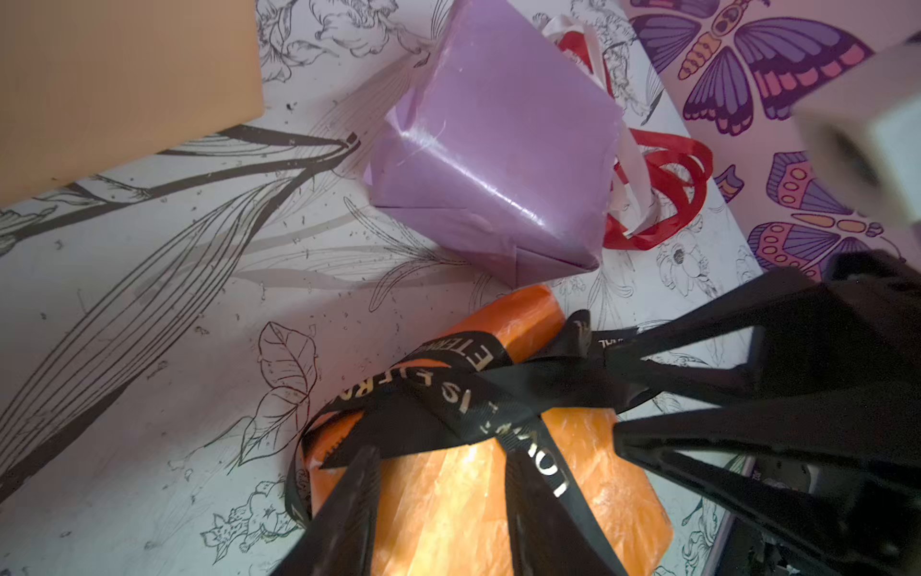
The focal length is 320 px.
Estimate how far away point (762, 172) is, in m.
0.440
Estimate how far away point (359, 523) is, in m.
0.069
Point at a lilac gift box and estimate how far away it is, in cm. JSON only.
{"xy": [490, 169], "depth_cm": 16.7}
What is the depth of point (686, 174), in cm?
41.2
